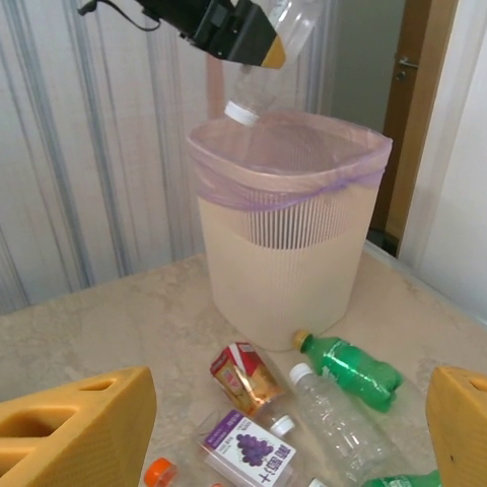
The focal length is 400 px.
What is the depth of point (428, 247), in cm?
87.3
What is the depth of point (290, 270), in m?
0.533
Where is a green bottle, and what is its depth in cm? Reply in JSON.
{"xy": [373, 379], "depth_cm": 52.8}
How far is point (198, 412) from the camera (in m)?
0.525
